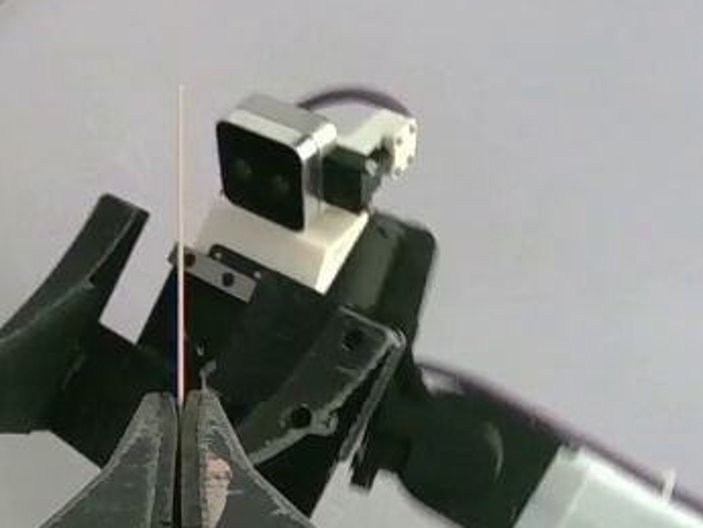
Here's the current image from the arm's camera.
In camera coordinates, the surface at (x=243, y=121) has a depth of 326 mm.
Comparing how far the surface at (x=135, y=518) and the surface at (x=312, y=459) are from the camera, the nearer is the surface at (x=135, y=518).
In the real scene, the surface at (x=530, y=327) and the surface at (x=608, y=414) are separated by 89 mm, point to point.
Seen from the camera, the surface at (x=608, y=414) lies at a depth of 727 mm.
